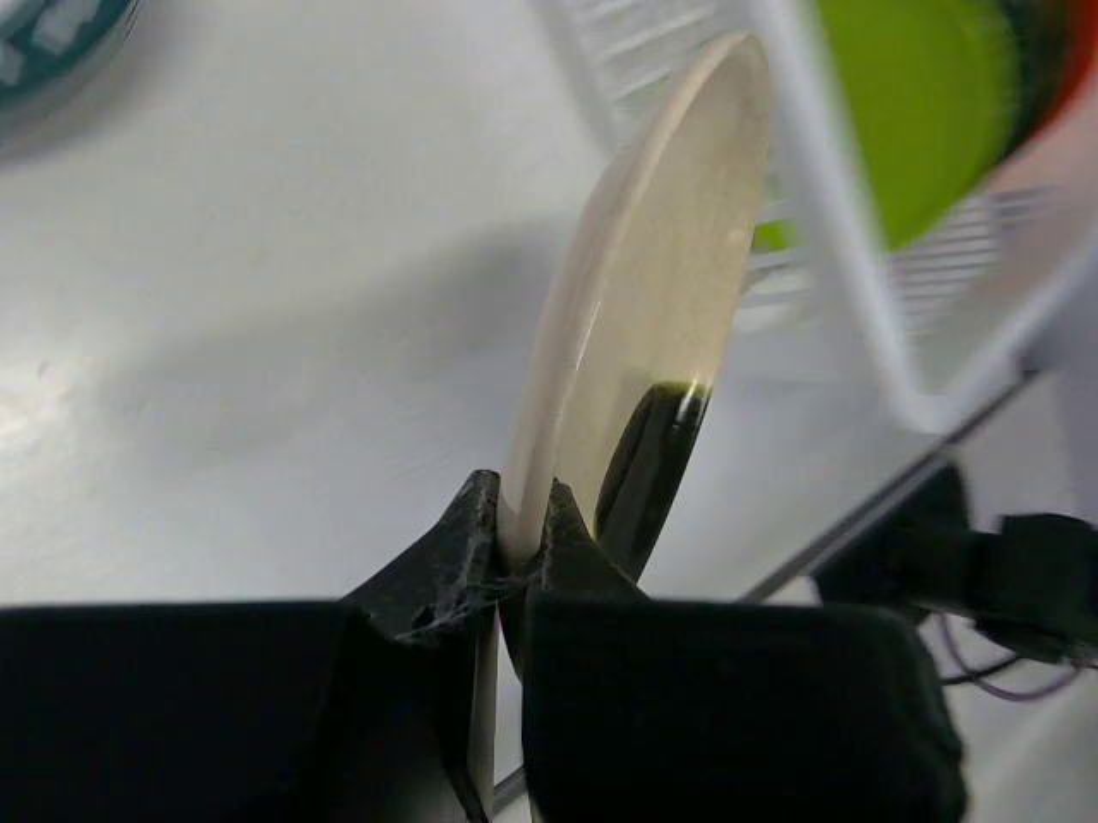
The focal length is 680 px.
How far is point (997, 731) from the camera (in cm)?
62.7
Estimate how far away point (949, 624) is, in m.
0.575
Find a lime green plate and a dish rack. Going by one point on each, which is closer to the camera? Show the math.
Lime green plate: pixel (929, 67), depth ≈ 29.2 cm
Dish rack: pixel (935, 318), depth ≈ 34.0 cm
Compare the depths: 29.2 < 34.0
Answer: lime green plate
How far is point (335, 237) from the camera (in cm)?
29.7
